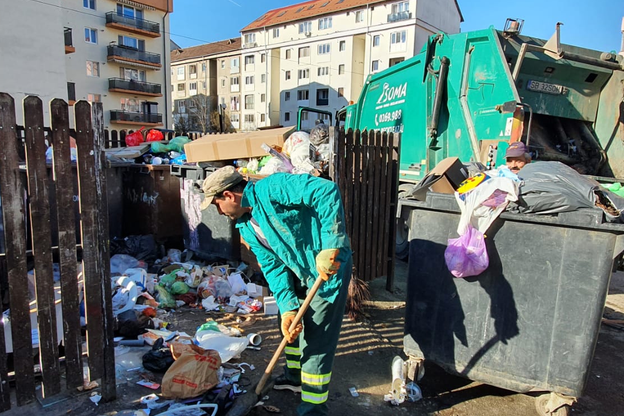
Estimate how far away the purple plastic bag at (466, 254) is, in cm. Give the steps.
Endpoints: (468, 225), (468, 277)
Physical size ≈ 29.7 cm
Apparent size = 277 − 225 = 52 px
Focal length ≈ 480 px
Depth = focal length × physical size / apparent size = 480 × 29.7 / 52 = 274.2 cm
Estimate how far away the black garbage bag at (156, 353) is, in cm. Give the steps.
Endpoints: (168, 346), (146, 370)
Physical size ≈ 21.6 cm
Apparent size = √((168 − 146)² + (370 − 346)²) = 33 px
Depth = focal length × physical size / apparent size = 480 × 21.6 / 33 = 314.2 cm
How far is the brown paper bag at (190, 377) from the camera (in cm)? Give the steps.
Endpoints: (161, 380), (218, 380)
Physical size ≈ 33.7 cm
Apparent size = 218 − 161 = 57 px
Depth = focal length × physical size / apparent size = 480 × 33.7 / 57 = 283.8 cm
